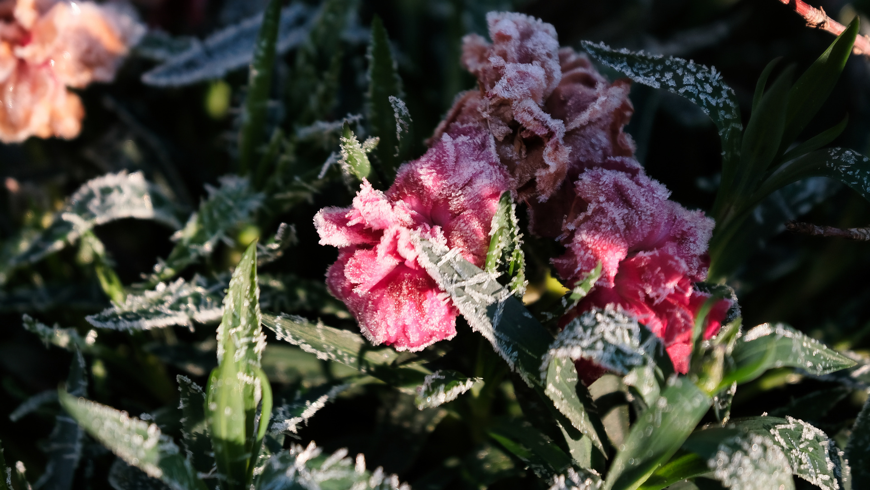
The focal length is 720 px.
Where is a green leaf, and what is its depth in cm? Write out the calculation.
Position in the image: (497, 320)
Endpoints: (418, 237), (605, 453)
Size in the image = sqrt((605 - 418)^2 + (453 - 237)^2) = 286 px
Actual size: about 5.2 cm
Distance from the camera = focal length * actual size / size in the image = 720 * 5.2 / 286 = 13.1 cm
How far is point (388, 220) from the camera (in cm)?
12.7
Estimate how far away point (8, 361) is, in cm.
19.7
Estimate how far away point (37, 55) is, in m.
0.181
